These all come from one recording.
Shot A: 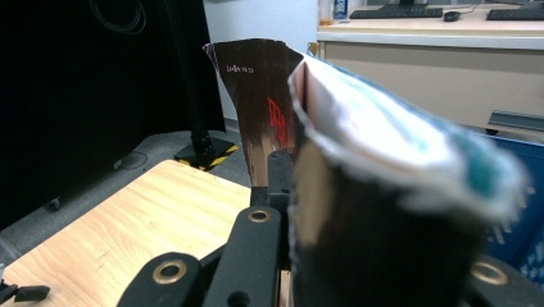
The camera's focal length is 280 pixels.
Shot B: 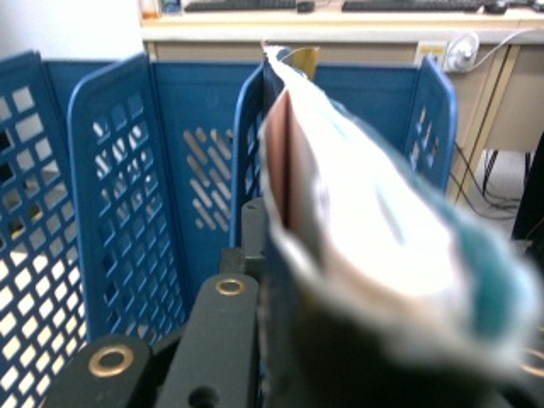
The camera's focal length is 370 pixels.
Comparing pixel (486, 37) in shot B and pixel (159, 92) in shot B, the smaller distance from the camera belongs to pixel (159, 92) in shot B.
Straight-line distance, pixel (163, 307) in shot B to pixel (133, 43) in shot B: 4 feet.
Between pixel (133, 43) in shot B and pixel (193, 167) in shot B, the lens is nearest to pixel (193, 167) in shot B.
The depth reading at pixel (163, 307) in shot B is 1 foot.
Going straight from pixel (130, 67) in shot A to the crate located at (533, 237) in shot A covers 6 feet.
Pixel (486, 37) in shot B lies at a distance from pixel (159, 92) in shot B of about 4 feet.
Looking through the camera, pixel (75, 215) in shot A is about 5 feet away.
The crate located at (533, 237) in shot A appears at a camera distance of 1 foot.
